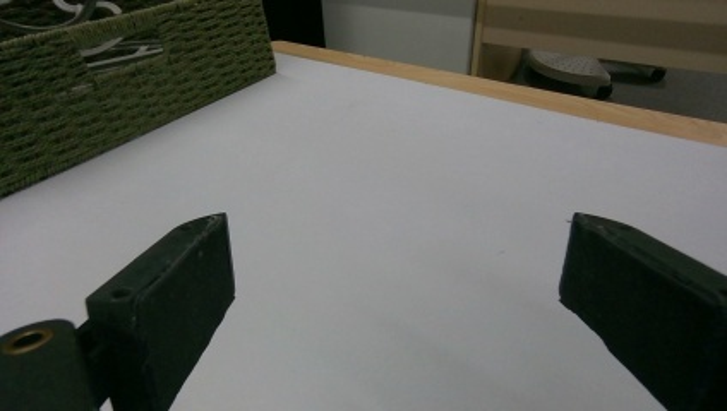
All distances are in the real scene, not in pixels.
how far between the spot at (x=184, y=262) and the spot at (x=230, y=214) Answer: 249 millimeters
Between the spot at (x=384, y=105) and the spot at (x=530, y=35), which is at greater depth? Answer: the spot at (x=530, y=35)
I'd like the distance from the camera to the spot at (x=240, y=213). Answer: 309 millimeters
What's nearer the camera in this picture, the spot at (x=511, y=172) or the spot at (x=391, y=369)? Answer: the spot at (x=391, y=369)
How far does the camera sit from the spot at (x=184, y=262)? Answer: 72 millimeters
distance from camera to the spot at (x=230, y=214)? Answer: 309 millimeters
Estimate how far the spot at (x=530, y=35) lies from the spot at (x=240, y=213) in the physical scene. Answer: 1361 millimeters
